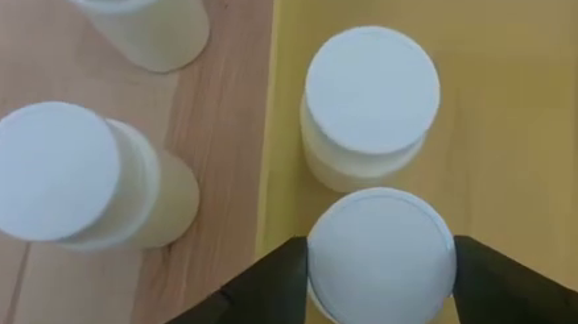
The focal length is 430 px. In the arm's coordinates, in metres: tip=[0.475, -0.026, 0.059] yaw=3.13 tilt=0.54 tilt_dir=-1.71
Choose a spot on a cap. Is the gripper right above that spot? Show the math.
Cap: pixel (380, 237)
Where the gripper would land: (381, 251)
Offset right in the image ~ -0.002 m
Offset up in the image ~ 0.004 m
Image right, in the arm's axes = (cos(yaw), sin(yaw)) = (cos(3.13), sin(3.13)) = (-1.000, 0.012)
Image up, in the arm's axes = (-sin(yaw), cos(yaw)) = (-0.012, -1.000)
Move = offset right * image right + offset up * image up = -0.002 * (-1.000, 0.012) + 0.004 * (-0.012, -1.000) = (0.002, -0.004) m
Goal = tip + move = (0.475, -0.026) + (0.002, -0.004) = (0.477, -0.030) m
Length of the move = sqrt(0.002**2 + (-0.004)**2) = 0.004 m
Lined up (within 0.02 m)? 0.004 < 0.02, so yes
